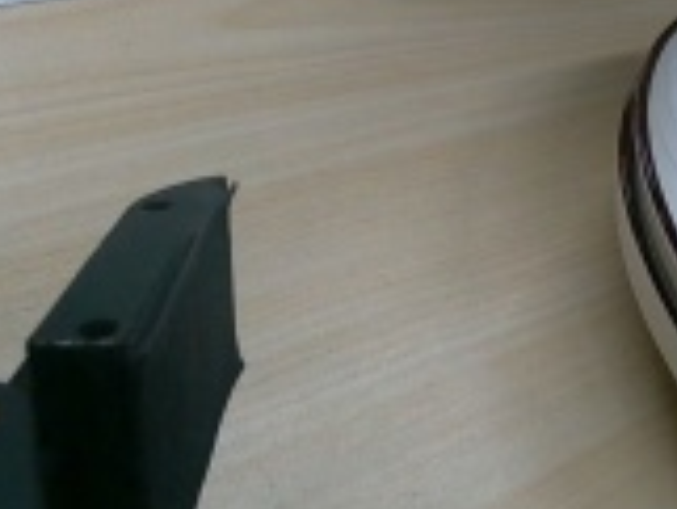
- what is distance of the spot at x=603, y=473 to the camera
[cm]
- 18 cm
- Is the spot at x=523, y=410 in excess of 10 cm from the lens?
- yep
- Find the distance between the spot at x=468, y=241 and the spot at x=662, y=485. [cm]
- 7 cm
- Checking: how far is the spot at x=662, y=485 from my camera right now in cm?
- 18 cm
